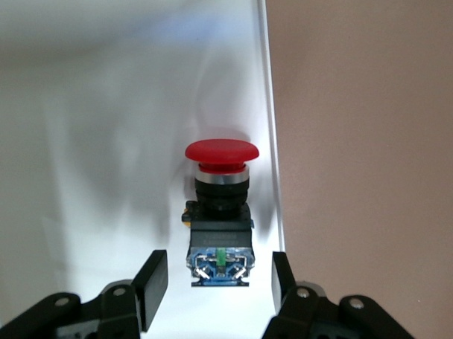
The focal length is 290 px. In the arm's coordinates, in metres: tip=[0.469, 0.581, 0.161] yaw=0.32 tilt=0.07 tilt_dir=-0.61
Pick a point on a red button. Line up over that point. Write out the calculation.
Red button: pixel (222, 205)
Spot straight below the gripper: (221, 266)
Gap right in the image ≈ 0.001 m
Gap up in the image ≈ 0.039 m
Image right, in the arm's axes = (cos(yaw), sin(yaw)) = (cos(0.32), sin(0.32)) = (0.949, 0.315)
Image up, in the arm's axes = (-sin(yaw), cos(yaw)) = (-0.315, 0.949)
Move = gap right × image right + gap up × image up = 0.001 × (0.949, 0.315) + 0.039 × (-0.315, 0.949) = (-0.011, 0.037) m
New position = tip + move = (0.469, 0.581) + (-0.011, 0.037) = (0.458, 0.618) m
Distance to move = √((-0.011)² + 0.037²) = 0.039 m
Lined up to begin with (within 0.02 m)? 0.039 ≥ 0.02, so no
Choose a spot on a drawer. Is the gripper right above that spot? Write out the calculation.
Drawer: pixel (112, 131)
Spot straight below the gripper: (221, 266)
Gap right in the image ≈ -0.064 m
Gap up in the image ≈ 0.077 m
Image right, in the arm's axes = (cos(yaw), sin(yaw)) = (cos(0.32), sin(0.32)) = (0.949, 0.315)
Image up, in the arm's axes = (-sin(yaw), cos(yaw)) = (-0.315, 0.949)
Move = gap right × image right + gap up × image up = -0.064 × (0.949, 0.315) + 0.077 × (-0.315, 0.949) = (-0.085, 0.053) m
New position = tip + move = (0.469, 0.581) + (-0.085, 0.053) = (0.384, 0.634) m
Distance to move = √((-0.085)² + 0.053²) = 0.100 m
Lined up (within 0.02 m)? 0.100 ≥ 0.02, so no
